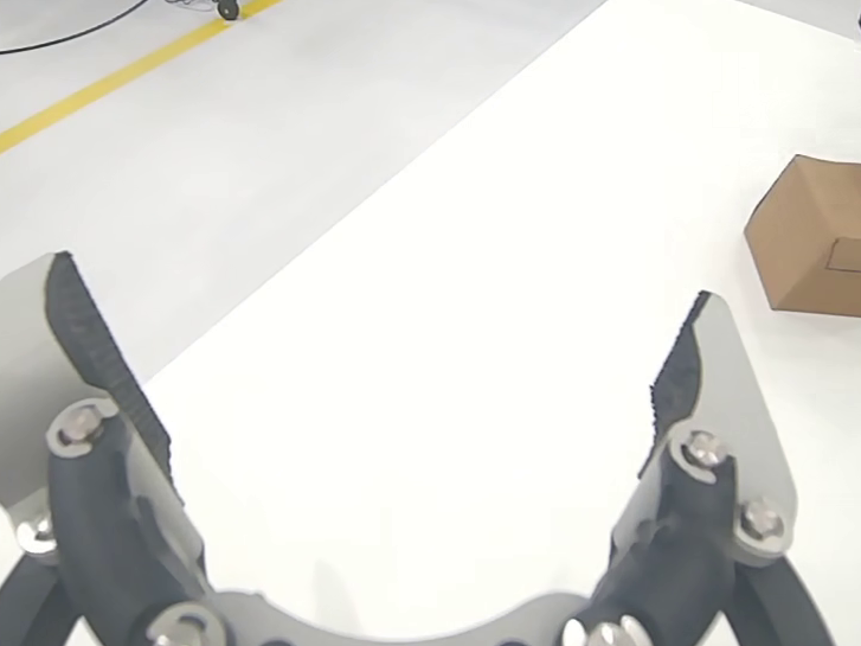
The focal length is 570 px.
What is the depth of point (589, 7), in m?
1.95
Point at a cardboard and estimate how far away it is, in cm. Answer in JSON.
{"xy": [840, 236], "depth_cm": 35.0}
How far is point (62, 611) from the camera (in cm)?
8.1
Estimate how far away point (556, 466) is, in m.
0.34
